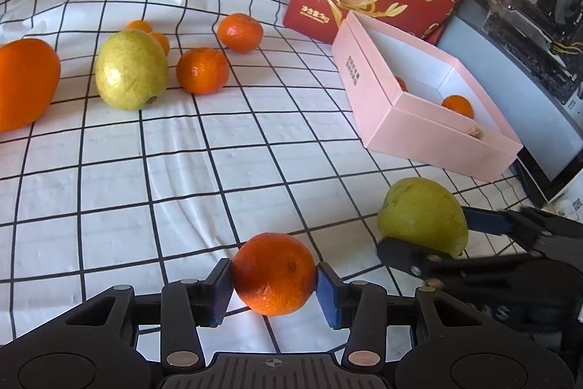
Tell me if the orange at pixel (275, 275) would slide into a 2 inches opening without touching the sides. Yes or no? yes
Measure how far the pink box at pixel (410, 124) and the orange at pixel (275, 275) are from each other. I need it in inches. approx. 7.6 inches
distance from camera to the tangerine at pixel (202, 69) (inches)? approx. 9.2 inches
